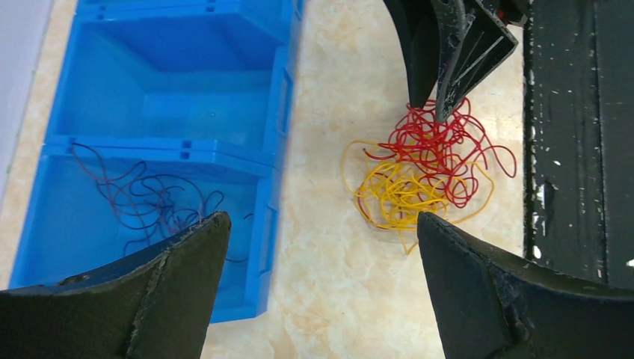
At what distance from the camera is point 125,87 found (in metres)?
0.419

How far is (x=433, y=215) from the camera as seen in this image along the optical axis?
0.137 metres

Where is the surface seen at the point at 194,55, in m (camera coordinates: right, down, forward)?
(-0.160, -0.156, 0.404)

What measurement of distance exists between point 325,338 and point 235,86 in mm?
329

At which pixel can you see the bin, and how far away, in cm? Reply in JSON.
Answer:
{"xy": [273, 172], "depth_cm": 33.9}

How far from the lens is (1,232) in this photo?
46.9 cm

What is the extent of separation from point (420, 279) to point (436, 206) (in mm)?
79

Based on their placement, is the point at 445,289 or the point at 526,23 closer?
the point at 445,289

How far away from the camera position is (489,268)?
85 mm

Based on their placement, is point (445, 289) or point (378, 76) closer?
point (445, 289)

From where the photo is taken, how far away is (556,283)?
0.236ft

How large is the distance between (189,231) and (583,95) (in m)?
0.407

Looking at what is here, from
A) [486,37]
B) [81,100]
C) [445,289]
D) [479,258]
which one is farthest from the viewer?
[81,100]

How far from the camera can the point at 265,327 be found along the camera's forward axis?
0.366 m

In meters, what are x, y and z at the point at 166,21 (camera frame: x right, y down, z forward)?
(-0.166, -0.169, 0.341)

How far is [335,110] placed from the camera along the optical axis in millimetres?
395

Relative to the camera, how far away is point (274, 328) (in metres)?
0.364

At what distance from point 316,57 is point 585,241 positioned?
35.8cm

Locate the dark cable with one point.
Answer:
(149, 202)
